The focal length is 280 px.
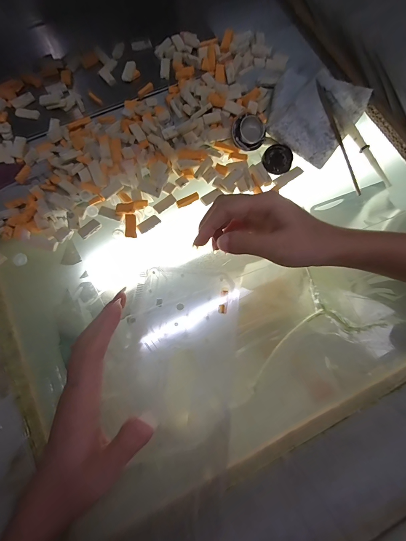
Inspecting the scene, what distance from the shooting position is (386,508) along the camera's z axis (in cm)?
20.9

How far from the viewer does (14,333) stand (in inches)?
9.82

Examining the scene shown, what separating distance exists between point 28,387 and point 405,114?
45.2 cm

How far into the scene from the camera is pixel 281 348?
25.1cm

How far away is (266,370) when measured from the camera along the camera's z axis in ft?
0.803

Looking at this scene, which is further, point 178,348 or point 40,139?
point 40,139

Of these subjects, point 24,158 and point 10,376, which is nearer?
point 10,376

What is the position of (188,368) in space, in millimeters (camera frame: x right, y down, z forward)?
(-13, 86, 239)

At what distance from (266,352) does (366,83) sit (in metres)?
0.315

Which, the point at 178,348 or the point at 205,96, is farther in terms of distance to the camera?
the point at 205,96

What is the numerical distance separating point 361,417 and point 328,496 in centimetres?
6.6

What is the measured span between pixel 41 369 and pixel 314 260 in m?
0.254

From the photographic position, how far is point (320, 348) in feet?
0.826

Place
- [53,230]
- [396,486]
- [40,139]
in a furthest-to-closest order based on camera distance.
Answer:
1. [40,139]
2. [53,230]
3. [396,486]

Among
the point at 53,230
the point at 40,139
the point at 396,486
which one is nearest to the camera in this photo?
the point at 396,486

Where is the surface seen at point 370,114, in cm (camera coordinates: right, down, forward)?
(18.9, -17.6, 31.7)

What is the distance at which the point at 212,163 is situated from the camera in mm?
293

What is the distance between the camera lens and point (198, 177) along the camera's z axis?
0.954 feet

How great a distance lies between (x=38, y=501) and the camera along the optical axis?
0.195m

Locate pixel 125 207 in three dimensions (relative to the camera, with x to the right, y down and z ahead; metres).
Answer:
(-0.076, -0.062, 0.273)

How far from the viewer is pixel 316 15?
0.341 m

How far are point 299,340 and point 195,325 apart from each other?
0.097 m

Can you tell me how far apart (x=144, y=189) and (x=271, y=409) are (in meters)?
0.236
